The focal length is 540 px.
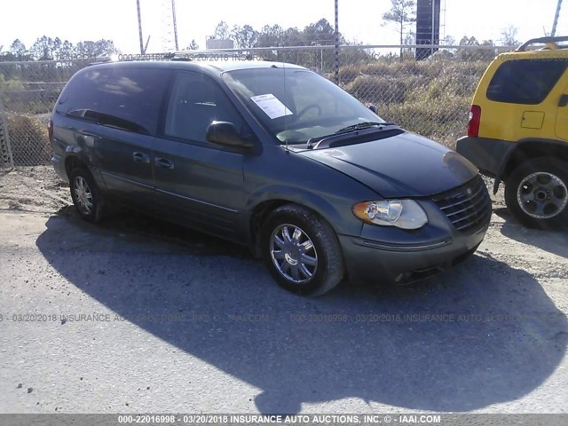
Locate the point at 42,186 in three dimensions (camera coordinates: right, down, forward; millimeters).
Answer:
(-3659, -396, 8203)

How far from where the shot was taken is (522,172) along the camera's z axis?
19.2 ft

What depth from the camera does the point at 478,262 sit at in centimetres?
488

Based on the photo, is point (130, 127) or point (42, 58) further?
point (42, 58)

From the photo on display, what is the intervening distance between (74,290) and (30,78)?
24.0ft

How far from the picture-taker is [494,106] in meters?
5.99

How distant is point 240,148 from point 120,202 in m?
2.00

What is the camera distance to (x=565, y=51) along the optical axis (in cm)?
556

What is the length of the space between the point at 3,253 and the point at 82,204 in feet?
3.44

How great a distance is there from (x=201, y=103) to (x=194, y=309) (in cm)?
186

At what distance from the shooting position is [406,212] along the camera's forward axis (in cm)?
384

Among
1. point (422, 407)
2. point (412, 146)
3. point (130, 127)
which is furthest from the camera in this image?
point (130, 127)

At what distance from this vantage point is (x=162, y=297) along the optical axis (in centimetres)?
442

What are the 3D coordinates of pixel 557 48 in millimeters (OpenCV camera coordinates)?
(2902, -1745, 5746)

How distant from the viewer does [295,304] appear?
4.19 meters

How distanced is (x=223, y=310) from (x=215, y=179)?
1.14 metres

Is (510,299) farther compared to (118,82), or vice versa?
(118,82)

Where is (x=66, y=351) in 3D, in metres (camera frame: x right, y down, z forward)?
(-1.49, 0.95, 3.71)

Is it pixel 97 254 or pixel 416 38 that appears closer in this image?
pixel 97 254

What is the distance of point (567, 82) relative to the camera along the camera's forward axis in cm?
550

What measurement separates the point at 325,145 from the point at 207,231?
4.57 ft

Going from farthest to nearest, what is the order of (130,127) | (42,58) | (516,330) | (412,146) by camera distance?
(42,58) → (130,127) → (412,146) → (516,330)

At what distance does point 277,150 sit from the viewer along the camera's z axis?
4.29m
